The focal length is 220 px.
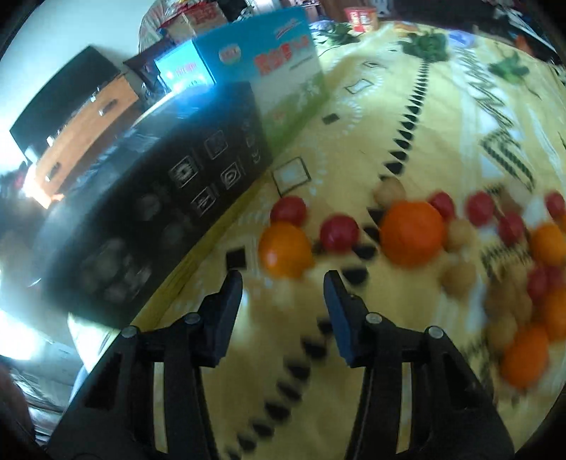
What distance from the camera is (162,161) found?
3.93 inches

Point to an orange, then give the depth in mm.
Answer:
(284, 250), 135 mm

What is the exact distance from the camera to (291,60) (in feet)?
0.629

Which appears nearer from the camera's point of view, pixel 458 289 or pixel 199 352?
pixel 199 352

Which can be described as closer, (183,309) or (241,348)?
(241,348)

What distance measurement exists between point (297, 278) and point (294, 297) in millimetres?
13

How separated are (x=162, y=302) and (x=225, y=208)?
95mm

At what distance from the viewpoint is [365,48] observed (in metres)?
0.384

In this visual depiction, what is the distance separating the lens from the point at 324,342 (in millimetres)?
113

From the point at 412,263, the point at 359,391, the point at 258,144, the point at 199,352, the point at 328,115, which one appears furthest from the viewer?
the point at 328,115

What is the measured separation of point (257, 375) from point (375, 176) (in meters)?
0.175

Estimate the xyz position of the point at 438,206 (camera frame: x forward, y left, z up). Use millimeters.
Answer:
(126, -115, 14)

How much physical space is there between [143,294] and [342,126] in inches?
9.46

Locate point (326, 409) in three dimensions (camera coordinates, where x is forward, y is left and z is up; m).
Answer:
(0.089, -0.027, -0.105)

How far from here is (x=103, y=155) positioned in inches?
4.62

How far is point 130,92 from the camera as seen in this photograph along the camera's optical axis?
782 millimetres

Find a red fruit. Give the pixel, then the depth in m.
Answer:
(337, 229), 0.134 m

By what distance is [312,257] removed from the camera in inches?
5.77

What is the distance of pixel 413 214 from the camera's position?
11.5cm
